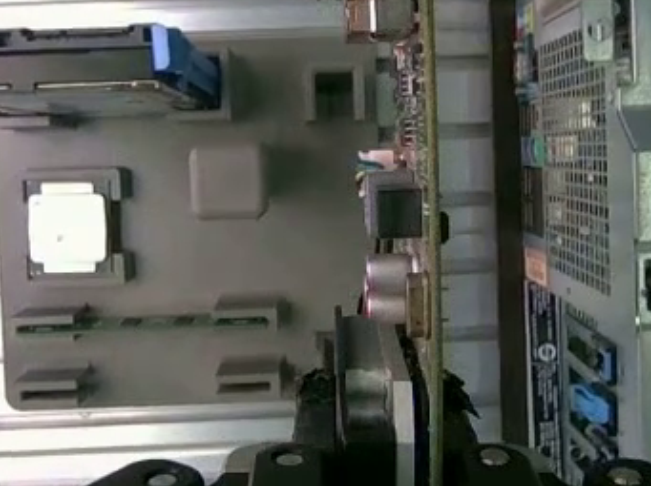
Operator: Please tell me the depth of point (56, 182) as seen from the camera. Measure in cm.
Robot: 41.8 cm
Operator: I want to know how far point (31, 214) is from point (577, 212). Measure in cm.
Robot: 28.6 cm
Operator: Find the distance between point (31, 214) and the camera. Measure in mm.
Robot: 416 mm
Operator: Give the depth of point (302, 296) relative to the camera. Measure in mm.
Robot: 439 mm
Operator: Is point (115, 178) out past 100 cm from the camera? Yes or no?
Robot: no
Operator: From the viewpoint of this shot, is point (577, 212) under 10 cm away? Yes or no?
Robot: no
